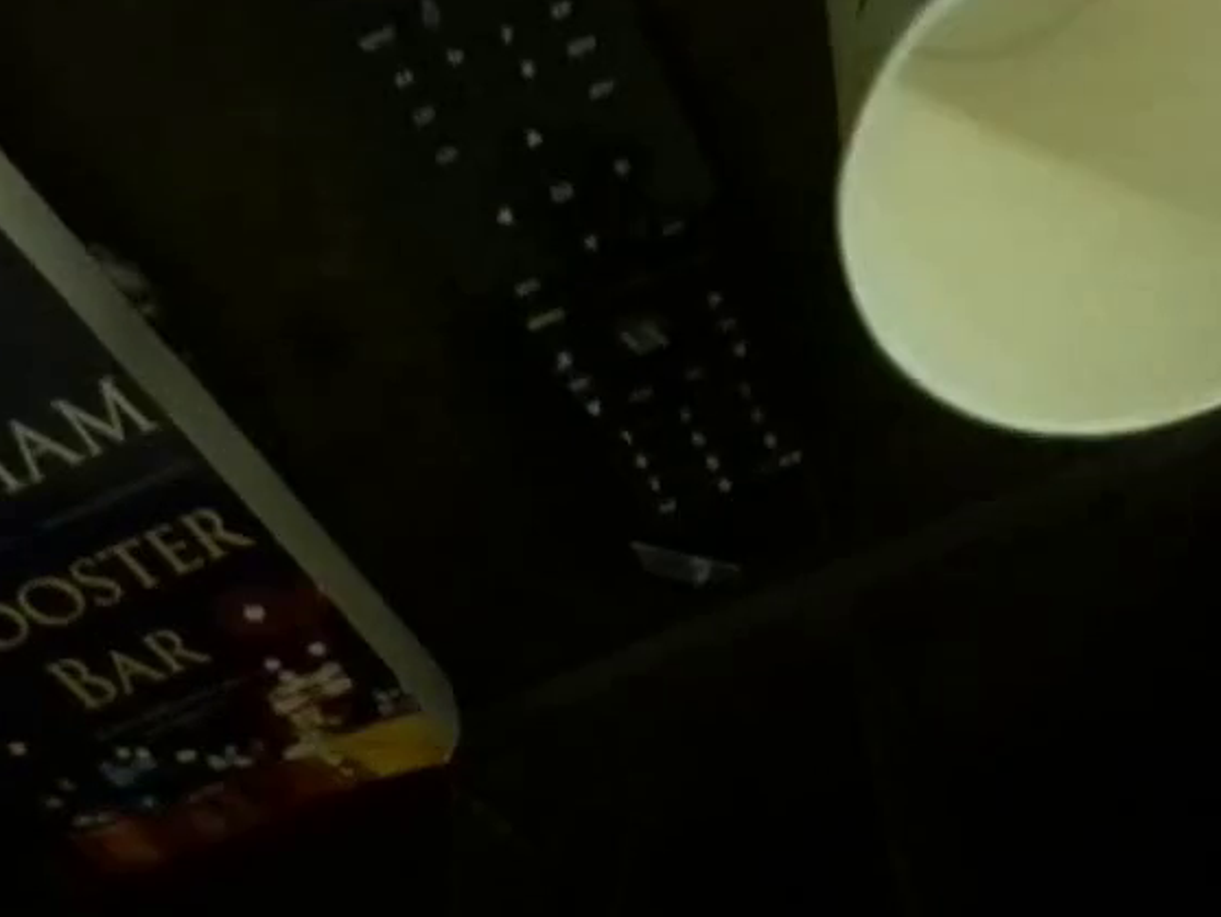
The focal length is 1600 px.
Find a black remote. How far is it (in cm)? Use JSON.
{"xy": [510, 75], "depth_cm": 28.9}
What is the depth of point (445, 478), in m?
0.39
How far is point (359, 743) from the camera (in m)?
0.41
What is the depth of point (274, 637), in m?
0.39
